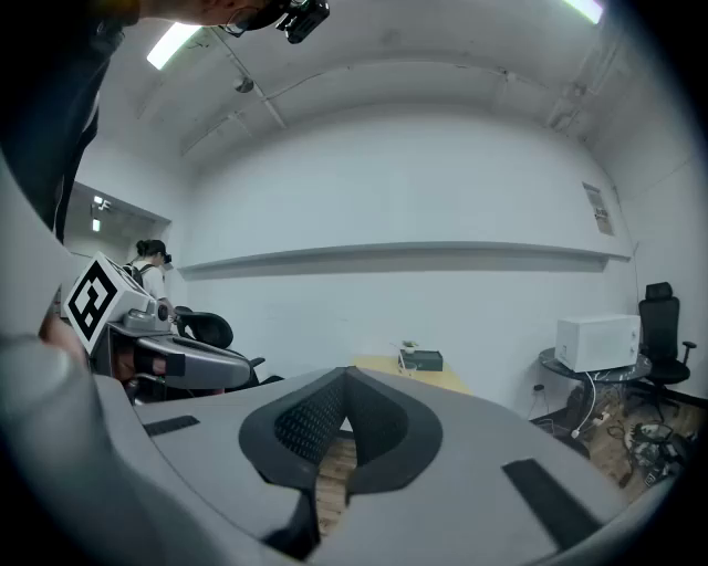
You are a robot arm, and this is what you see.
From the lens, the surface at column 479, row 368 is about 0.927 m away.
From the lens, the cup at column 408, row 367 is about 0.843 m away.
From the lens, the surface at column 247, row 252 is about 1.253 m away.
From the lens, the surface at column 257, row 270 is about 1.398 m away.
From the lens, the surface at column 374, row 278 is about 1.165 m away.
